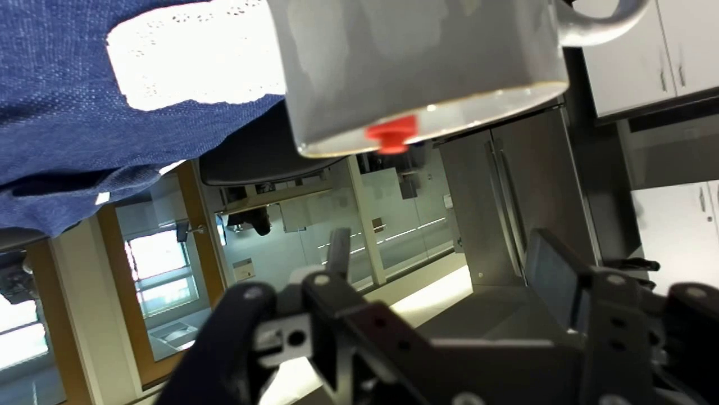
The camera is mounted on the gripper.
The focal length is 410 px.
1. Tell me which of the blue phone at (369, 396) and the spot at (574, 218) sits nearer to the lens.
Can't see any blue phone
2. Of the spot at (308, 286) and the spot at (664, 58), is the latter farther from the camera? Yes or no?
Yes
